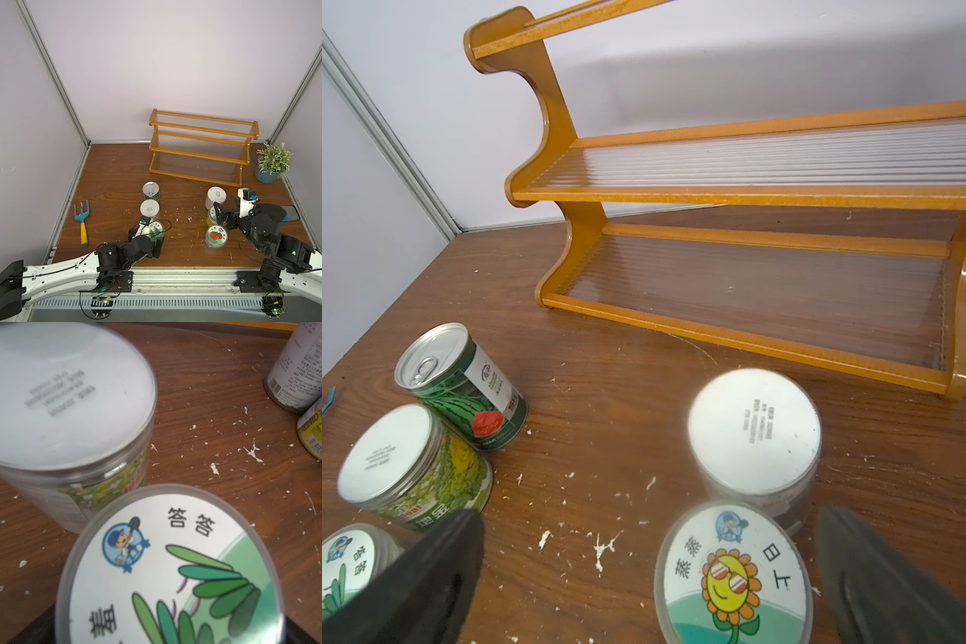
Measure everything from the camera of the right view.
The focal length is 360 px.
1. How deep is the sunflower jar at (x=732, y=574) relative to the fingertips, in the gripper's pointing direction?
roughly 2.3 in
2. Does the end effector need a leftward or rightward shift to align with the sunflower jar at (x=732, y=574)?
right
